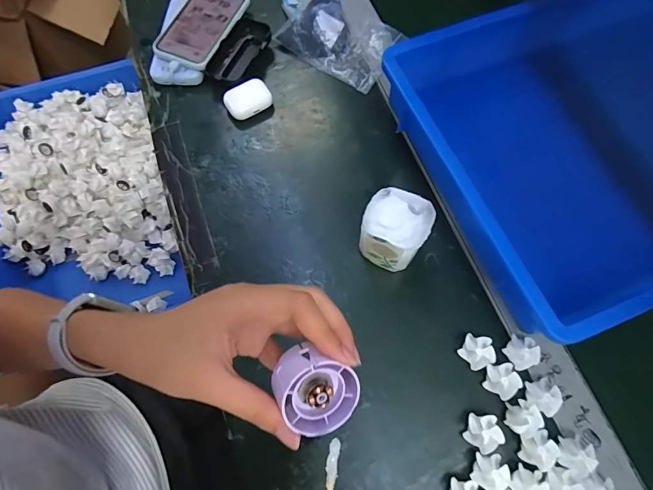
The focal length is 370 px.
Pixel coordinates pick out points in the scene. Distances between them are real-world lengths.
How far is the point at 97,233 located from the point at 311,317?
2.074 feet

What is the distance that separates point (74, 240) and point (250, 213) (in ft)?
1.47

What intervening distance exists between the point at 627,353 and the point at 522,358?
0.70m

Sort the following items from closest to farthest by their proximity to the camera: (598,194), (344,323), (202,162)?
1. (344,323)
2. (202,162)
3. (598,194)

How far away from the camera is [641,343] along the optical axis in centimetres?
80.9

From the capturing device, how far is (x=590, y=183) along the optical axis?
2.113 feet

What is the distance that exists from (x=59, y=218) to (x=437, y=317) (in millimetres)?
666

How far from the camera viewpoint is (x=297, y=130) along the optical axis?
19.52 inches

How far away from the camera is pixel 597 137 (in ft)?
2.04

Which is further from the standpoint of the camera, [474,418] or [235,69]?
[235,69]

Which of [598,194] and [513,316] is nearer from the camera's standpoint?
[513,316]

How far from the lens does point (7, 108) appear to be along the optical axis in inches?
30.27

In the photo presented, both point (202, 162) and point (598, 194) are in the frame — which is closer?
point (202, 162)

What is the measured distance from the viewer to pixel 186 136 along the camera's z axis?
498mm

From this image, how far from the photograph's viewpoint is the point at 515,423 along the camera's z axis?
1.112ft

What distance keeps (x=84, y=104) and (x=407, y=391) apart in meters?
0.82

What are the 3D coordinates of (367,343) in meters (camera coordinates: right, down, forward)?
(0.044, 0.104, 0.391)

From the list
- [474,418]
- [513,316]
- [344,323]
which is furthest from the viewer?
[513,316]

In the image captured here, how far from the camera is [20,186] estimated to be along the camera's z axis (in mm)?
661

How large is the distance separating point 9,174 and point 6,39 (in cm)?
73.5

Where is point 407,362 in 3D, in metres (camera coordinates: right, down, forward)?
(0.084, 0.122, 0.380)

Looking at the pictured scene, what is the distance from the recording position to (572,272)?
656mm

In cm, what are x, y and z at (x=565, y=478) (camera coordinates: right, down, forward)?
(21.3, 20.9, 32.1)
